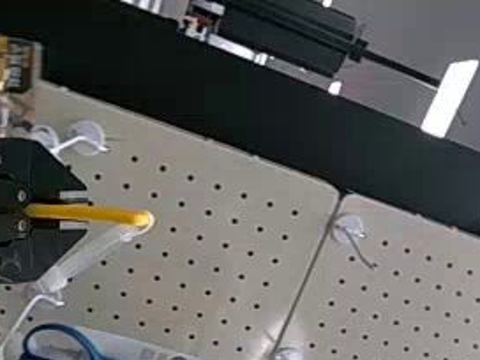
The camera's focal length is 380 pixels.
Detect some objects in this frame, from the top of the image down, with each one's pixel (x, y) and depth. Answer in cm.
- white pegboard hook: [87, 138], 36.2 cm
- white pegboard hook: [346, 228], 41.4 cm

